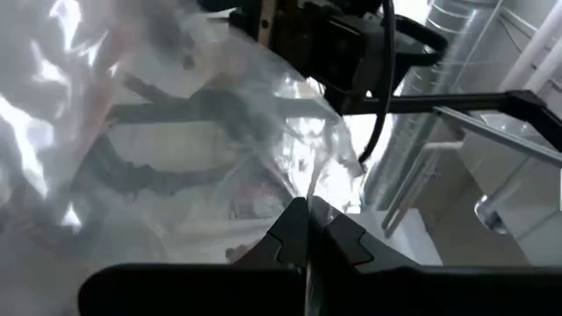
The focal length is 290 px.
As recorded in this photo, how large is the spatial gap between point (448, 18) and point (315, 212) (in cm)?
195.9

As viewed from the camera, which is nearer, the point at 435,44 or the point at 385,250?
the point at 385,250

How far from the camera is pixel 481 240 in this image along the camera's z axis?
2167 millimetres

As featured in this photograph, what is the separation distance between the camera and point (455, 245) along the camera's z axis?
2.445 m

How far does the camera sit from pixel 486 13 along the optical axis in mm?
1593

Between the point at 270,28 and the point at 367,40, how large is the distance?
0.070 m

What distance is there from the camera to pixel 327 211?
88mm

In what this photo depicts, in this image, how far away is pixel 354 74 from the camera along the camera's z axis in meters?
0.207

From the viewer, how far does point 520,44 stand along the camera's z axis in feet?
4.995

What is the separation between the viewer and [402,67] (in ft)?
0.814

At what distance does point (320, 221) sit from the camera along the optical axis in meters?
0.082

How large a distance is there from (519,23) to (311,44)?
1.918 meters

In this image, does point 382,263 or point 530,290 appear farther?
point 382,263

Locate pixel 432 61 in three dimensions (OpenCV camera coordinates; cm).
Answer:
(13.0, -8.7, 24.6)

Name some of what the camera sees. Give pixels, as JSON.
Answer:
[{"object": "bag", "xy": [202, 132]}]

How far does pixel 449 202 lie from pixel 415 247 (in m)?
0.515

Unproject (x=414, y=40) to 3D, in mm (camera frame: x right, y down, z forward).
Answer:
(116, -105, 248)

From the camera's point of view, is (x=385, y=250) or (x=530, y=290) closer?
(x=530, y=290)
